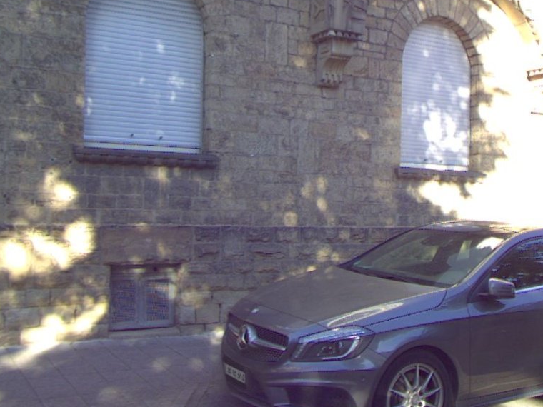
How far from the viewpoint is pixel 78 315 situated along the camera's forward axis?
737cm

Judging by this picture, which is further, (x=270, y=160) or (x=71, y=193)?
(x=270, y=160)

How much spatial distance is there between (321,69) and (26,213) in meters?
3.81

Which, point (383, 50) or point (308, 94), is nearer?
point (308, 94)

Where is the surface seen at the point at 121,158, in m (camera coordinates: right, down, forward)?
(-1.60, -0.46, 7.54)

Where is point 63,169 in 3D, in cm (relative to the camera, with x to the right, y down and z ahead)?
(-213, -33, 730)

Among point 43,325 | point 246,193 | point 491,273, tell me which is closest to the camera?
point 491,273

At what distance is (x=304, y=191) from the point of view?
28.5 ft

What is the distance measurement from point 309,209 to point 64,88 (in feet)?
10.4

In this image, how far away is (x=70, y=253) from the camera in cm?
728

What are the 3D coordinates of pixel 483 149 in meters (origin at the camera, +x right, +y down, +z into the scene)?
(3.08, -0.75, 10.12)

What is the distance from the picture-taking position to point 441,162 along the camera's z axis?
10.00 meters

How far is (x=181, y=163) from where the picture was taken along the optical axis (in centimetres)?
791

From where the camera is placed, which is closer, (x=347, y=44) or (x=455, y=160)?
(x=347, y=44)

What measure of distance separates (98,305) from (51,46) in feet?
8.54

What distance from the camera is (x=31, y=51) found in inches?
282

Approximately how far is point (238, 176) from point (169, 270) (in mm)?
1319

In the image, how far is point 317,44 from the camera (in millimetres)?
8564

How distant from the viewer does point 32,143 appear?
7.19 metres

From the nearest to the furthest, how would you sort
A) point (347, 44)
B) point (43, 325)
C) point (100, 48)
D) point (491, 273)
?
1. point (491, 273)
2. point (43, 325)
3. point (100, 48)
4. point (347, 44)

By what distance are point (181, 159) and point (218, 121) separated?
2.16 ft

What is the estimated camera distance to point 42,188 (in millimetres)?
7220

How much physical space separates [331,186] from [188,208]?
1944mm
